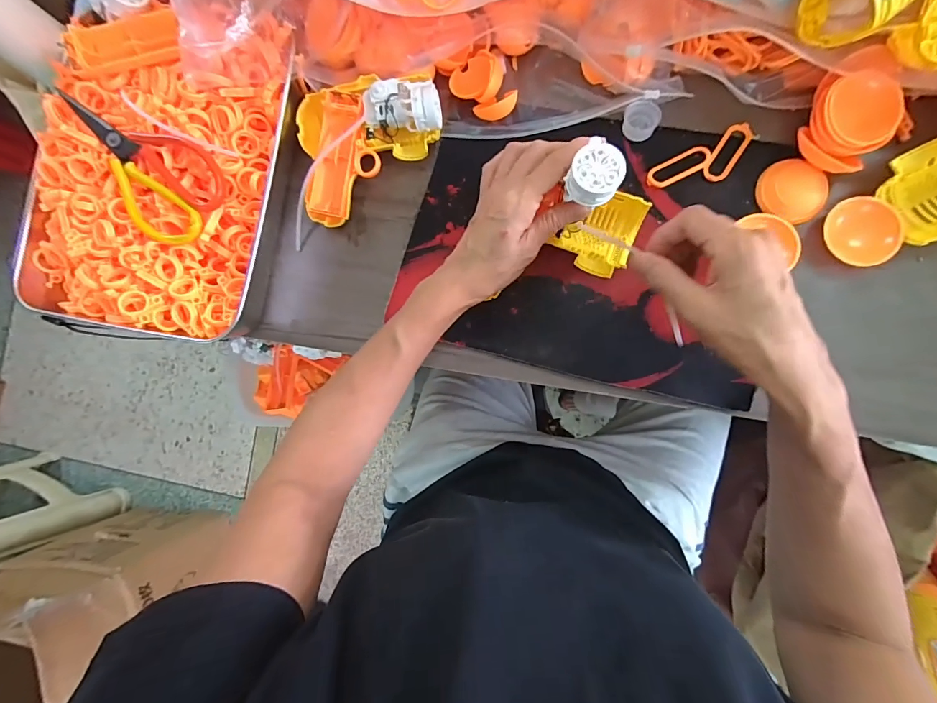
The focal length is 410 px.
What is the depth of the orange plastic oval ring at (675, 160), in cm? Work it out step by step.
Opposite edges: (646, 183), (710, 151)
Actual span ≈ 6.3 cm
Span in the image = √((710 - 646)² + (183 - 151)²) = 72 px
Distance = focal length · actual span / span in the image = 410 · 6.3 / 72 = 35.9 cm
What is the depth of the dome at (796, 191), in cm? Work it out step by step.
Opposite edges: (755, 190), (829, 190)
Actual span ≈ 6.1 cm
Span in the image = 829 - 755 = 74 px
Distance = focal length · actual span / span in the image = 410 · 6.1 / 74 = 33.8 cm
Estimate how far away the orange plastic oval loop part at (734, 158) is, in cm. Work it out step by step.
Opposite edges: (748, 123), (708, 181)
Actual span ≈ 6.1 cm
Span in the image = √((748 - 708)² + (181 - 123)²) = 70 px
Distance = focal length · actual span / span in the image = 410 · 6.1 / 70 = 35.7 cm
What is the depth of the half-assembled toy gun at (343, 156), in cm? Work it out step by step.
Opposite edges: (341, 85), (341, 226)
Actual span ≈ 13.0 cm
Span in the image = 226 - 85 = 141 px
Distance = focal length · actual span / span in the image = 410 · 13.0 / 141 = 37.8 cm
